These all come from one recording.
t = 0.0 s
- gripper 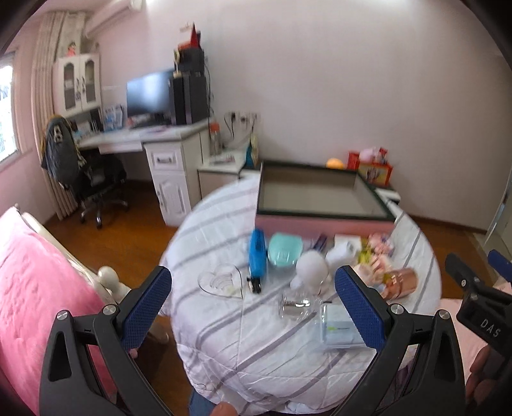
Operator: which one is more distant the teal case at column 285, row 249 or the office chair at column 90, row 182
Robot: Comparing how far the teal case at column 285, row 249 and the office chair at column 90, row 182 are from the camera, the farther is the office chair.
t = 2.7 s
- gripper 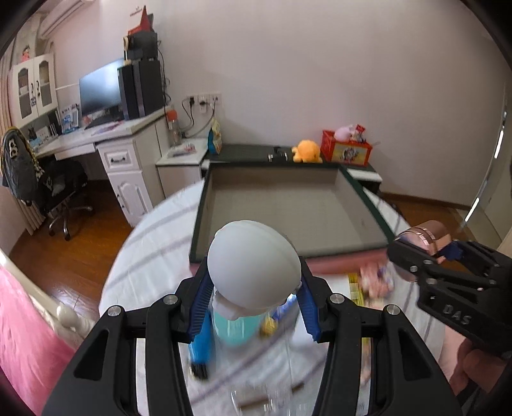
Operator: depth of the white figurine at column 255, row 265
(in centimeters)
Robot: The z-distance from the camera to the white figurine at column 255, row 265 is 7.8 centimetres.
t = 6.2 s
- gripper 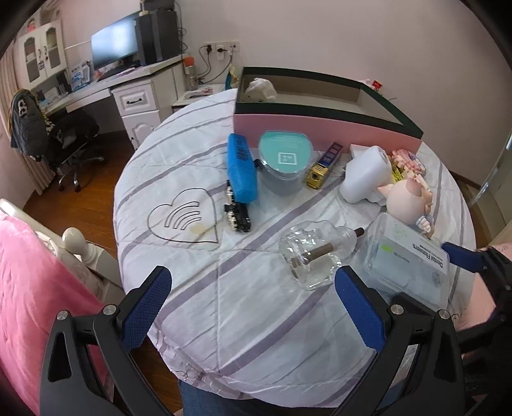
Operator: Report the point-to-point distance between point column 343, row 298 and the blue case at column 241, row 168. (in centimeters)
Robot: Measured point to point, point column 343, row 298 and the blue case at column 241, row 168 are 12.6 centimetres apart.
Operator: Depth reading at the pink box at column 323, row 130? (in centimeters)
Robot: From where the picture was taken, the pink box at column 323, row 130 is about 21.1 centimetres away.
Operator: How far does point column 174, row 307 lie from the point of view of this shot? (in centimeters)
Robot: The distance from the camera to point column 174, row 307 comes out to 11.9 centimetres.
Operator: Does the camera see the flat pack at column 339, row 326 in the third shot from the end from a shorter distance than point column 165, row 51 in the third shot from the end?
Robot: Yes.
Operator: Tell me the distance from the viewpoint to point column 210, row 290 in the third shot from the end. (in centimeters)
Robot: The camera is separated from point column 210, row 290 in the third shot from the end by 25.8 centimetres.
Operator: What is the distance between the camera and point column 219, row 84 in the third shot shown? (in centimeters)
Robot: Point column 219, row 84 in the third shot shown appears at a camera distance of 120.2 centimetres.
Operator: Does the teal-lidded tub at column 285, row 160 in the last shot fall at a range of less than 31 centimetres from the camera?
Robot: Yes.
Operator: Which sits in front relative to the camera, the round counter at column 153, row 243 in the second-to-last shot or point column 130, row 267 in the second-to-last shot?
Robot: From the camera's viewpoint, the closer of the round counter at column 153, row 243 in the second-to-last shot and point column 130, row 267 in the second-to-last shot is point column 130, row 267 in the second-to-last shot.
